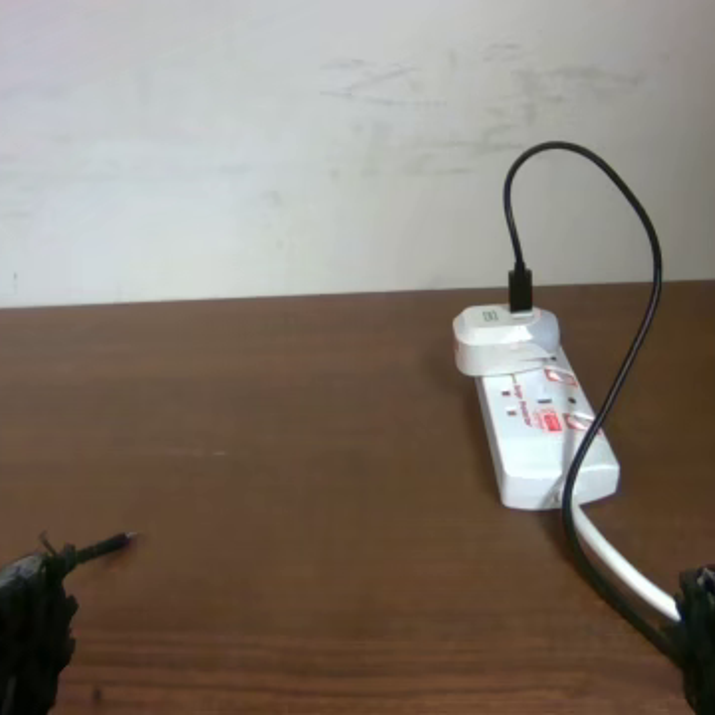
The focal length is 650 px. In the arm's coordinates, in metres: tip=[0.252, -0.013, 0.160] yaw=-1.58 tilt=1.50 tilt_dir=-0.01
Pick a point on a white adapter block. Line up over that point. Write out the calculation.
White adapter block: at (535, 408)
Spot straight below the gripper: below the picture
Error right in the picture ≈ 0.086 m
Error up in the picture ≈ 0.264 m
Picture right, in the arm's axes = (cos(yaw), sin(yaw)) = (cos(-1.58), sin(-1.58)) = (-0.009, -1.000)
Picture up, in the arm's axes = (-sin(yaw), cos(yaw)) = (1.000, -0.009)
Move = error right × picture right + error up × picture up = 0.086 × (-0.009, -1.000) + 0.264 × (1.000, -0.009) = (0.263, -0.088) m
Goal = tip + move = (0.252, -0.013) + (0.263, -0.088) = (0.515, -0.101) m
Distance to move = √(0.263² + (-0.088)²) = 0.277 m
Already lined up (within 0.02 m)? 0.277 ≥ 0.02, so no
